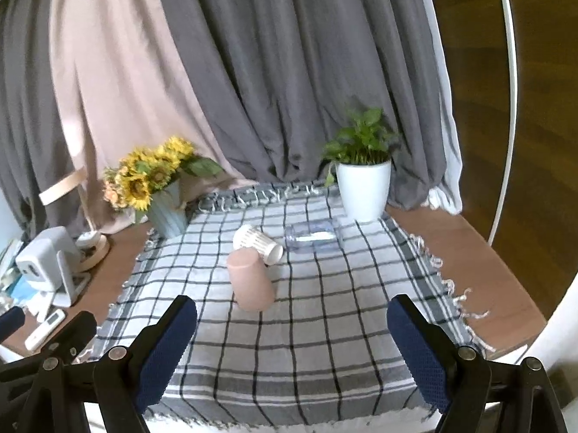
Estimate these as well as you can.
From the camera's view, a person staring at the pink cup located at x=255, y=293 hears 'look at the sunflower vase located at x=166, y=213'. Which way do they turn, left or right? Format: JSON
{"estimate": "left"}
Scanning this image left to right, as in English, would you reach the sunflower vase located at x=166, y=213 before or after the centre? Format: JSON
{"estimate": "before"}
